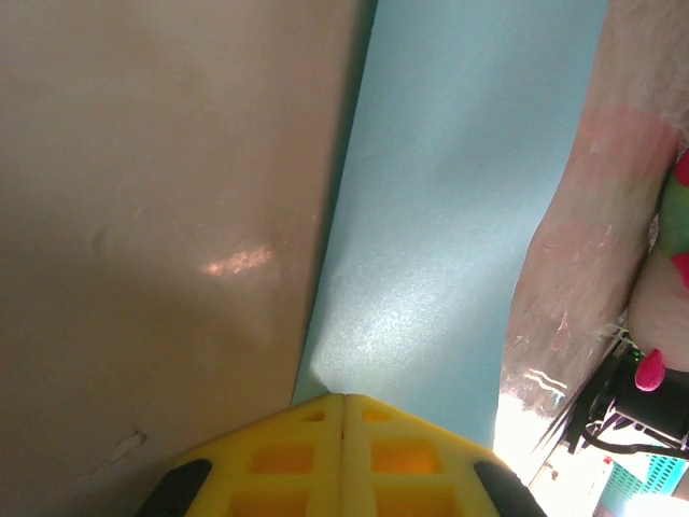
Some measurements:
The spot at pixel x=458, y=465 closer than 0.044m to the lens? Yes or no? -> No
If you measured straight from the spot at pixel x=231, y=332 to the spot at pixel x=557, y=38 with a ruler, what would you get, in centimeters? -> 11.0cm
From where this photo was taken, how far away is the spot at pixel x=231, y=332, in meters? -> 0.066m
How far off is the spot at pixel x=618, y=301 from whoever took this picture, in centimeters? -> 32.3cm
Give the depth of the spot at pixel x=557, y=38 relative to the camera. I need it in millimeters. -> 109mm
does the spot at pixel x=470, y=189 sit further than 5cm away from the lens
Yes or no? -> Yes
